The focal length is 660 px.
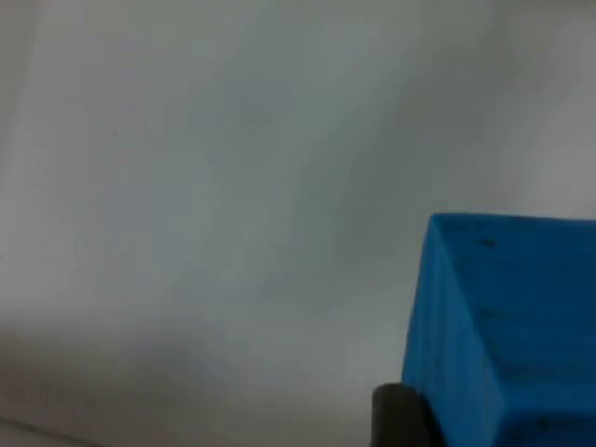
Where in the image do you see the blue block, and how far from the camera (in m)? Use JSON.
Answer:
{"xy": [539, 342], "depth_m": 0.080}

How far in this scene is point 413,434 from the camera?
95 mm

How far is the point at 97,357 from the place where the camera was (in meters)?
0.23

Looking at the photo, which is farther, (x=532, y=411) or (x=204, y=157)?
(x=204, y=157)

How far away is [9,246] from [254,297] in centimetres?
9.0

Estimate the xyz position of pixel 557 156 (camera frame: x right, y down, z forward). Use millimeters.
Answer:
(92, -24, 236)

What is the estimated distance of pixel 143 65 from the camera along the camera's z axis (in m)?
0.25

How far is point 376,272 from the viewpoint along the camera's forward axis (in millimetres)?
231

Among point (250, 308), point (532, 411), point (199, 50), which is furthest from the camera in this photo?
point (199, 50)

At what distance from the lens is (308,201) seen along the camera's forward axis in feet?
0.78

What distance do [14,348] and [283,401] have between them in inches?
3.77

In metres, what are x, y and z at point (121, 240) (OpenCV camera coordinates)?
(-0.063, 0.006, 0.239)

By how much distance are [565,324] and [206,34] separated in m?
0.20

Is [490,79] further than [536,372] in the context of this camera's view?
Yes

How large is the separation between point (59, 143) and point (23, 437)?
0.10 meters

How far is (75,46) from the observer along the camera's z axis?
0.26m

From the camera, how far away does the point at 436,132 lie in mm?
241

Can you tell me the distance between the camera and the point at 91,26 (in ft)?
0.84
